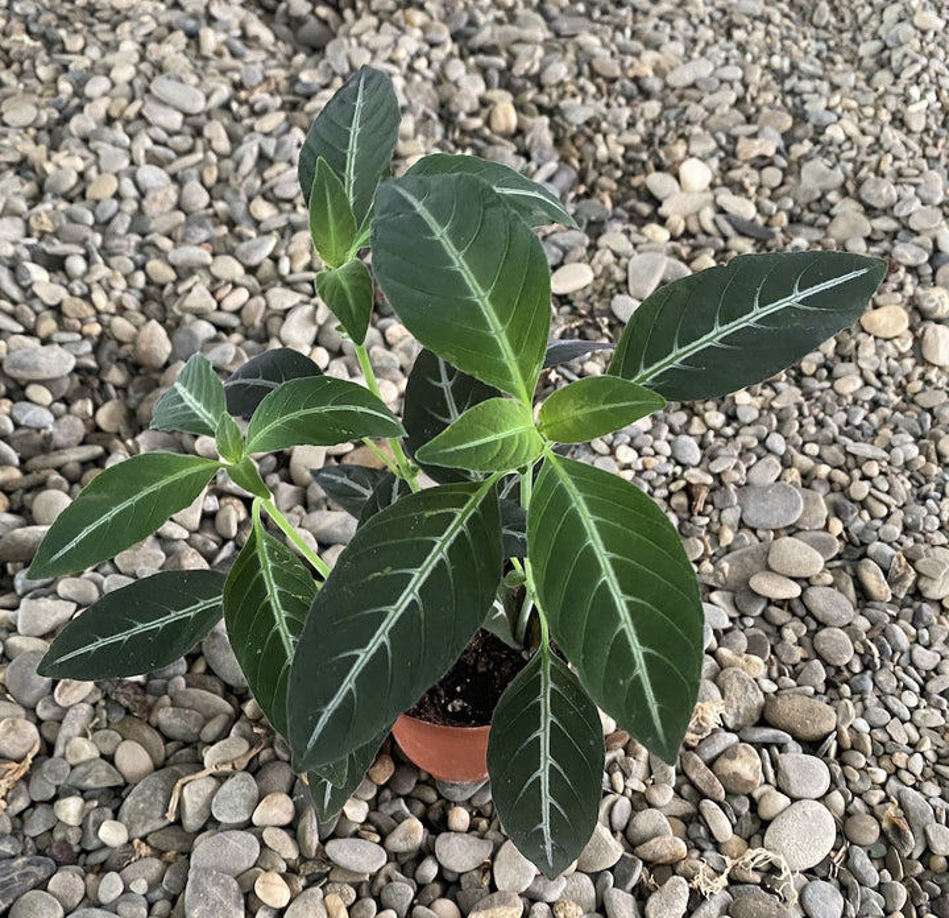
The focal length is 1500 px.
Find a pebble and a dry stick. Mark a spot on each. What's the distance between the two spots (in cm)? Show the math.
Pebble: at (802, 834), depth: about 84.2 cm
Dry stick: at (211, 770), depth: about 85.6 cm
Difference across the image: about 33.5 cm
Depth difference = 85.6 - 84.2 = 1.4 cm
Straight-line distance = sqrt(difference across the image^2 + depth difference^2) = sqrt(33.5^2 + 1.4^2) = 33.5 cm
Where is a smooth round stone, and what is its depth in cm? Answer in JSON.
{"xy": [800, 716], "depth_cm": 88.7}
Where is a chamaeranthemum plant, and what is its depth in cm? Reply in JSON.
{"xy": [477, 504], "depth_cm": 64.8}
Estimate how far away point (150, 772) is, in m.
0.861
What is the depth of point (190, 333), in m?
1.052
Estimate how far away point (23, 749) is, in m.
0.856
